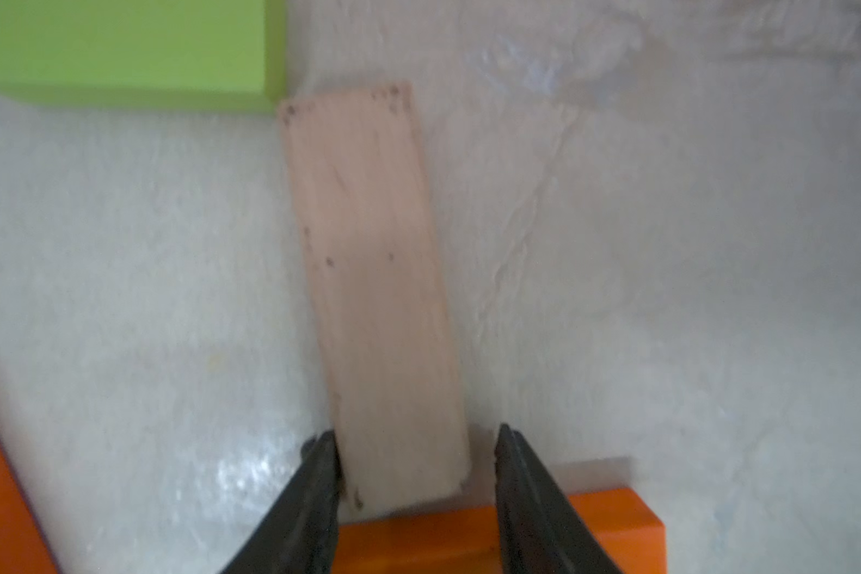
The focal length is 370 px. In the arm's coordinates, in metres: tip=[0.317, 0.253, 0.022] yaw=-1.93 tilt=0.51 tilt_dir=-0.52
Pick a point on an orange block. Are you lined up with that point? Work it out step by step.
Orange block: at (434, 547)
Going straight down, the gripper lands at: (425, 462)
Error right in the image ≈ 0.002 m
Error up in the image ≈ -0.019 m
Image right, in the arm's axes = (cos(yaw), sin(yaw)) = (cos(-1.93), sin(-1.93)) = (-0.352, -0.936)
Image up, in the arm's axes = (-sin(yaw), cos(yaw)) = (0.936, -0.352)
Move = error right × image right + error up × image up = 0.002 × (-0.352, -0.936) + (-0.019) × (0.936, -0.352) = (-0.018, 0.005) m
Target = tip + move = (0.317, 0.253) + (-0.018, 0.005) = (0.299, 0.258) m
Distance to move = √((-0.018)² + 0.005²) = 0.019 m
Lined up (within 0.02 m)? 0.019 < 0.02, so yes
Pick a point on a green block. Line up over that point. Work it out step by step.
Green block: at (136, 20)
Going straight down, the gripper lands at: (425, 462)
Error right in the image ≈ -0.062 m
Error up in the image ≈ 0.094 m
Image right, in the arm's axes = (cos(yaw), sin(yaw)) = (cos(-1.93), sin(-1.93)) = (-0.352, -0.936)
Image up, in the arm's axes = (-sin(yaw), cos(yaw)) = (0.936, -0.352)
Move = error right × image right + error up × image up = -0.062 × (-0.352, -0.936) + 0.094 × (0.936, -0.352) = (0.110, 0.025) m
Target = tip + move = (0.317, 0.253) + (0.110, 0.025) = (0.427, 0.278) m
Distance to move = √(0.110² + 0.025²) = 0.113 m
Lined up before moving (within 0.02 m)? 0.113 ≥ 0.02, so no
